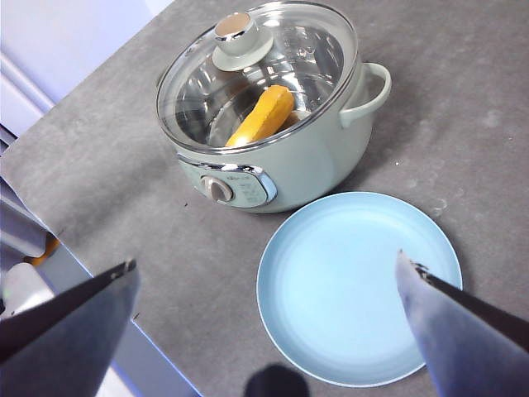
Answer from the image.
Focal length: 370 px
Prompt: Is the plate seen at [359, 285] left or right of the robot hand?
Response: From what I can see, right.

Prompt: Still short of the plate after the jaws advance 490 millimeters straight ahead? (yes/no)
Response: No

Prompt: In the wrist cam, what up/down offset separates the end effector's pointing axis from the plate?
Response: About 151 millimeters down.

